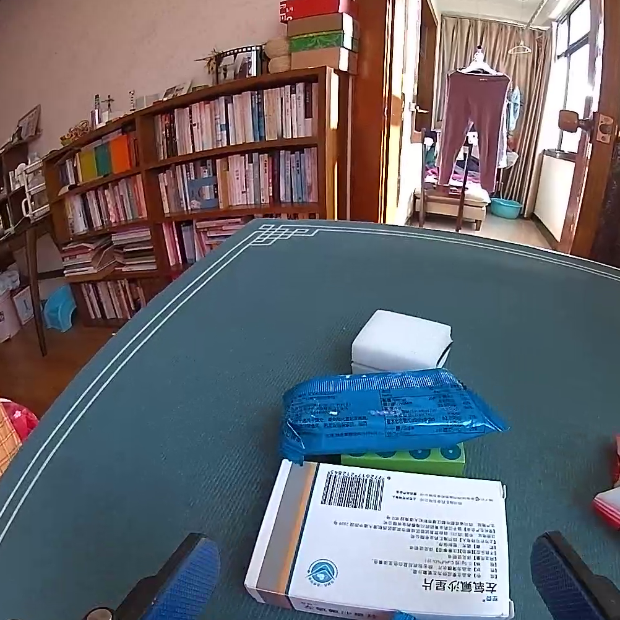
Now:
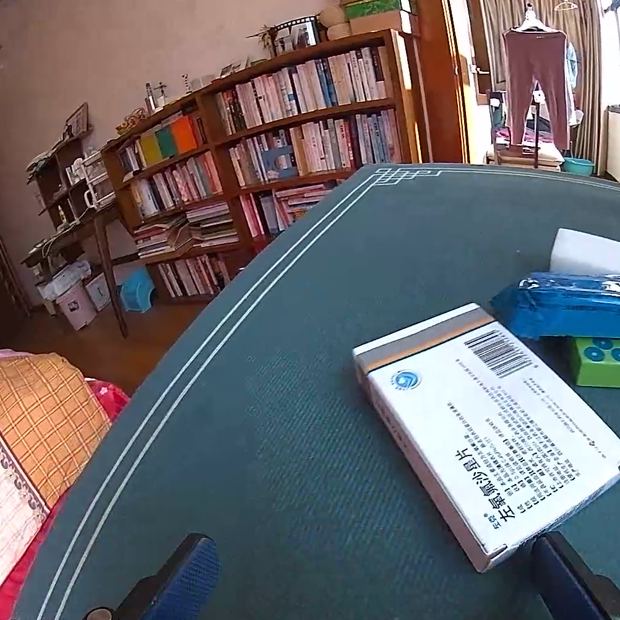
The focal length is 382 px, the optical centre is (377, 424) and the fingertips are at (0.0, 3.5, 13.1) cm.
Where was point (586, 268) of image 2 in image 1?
[385, 358]
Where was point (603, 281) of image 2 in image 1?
[383, 379]
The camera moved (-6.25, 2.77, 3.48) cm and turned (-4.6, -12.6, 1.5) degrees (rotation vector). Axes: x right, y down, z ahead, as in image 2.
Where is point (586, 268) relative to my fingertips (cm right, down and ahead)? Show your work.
Match in image 1: (385, 358)
Lens distortion: too large to triangulate
Estimated depth ≈ 17.2 cm
Right of the camera ≈ 11.3 cm
Down from the camera ≈ -8.5 cm
From the fingertips = (right, down, depth) − fingertips = (11.3, -8.5, 17.2) − (0.0, 3.5, 13.1) = (11.3, -12.0, 4.1) cm
Between the fingers? no
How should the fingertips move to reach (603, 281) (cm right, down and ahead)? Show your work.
Match in image 1: (383, 379)
Lens distortion: too large to triangulate
Estimated depth ≈ 14.5 cm
Right of the camera ≈ 10.5 cm
Down from the camera ≈ -6.6 cm
From the fingertips = (right, down, depth) − fingertips = (10.5, -6.6, 14.5) − (0.0, 3.5, 13.1) = (10.5, -10.1, 1.4) cm
Between the fingers? no
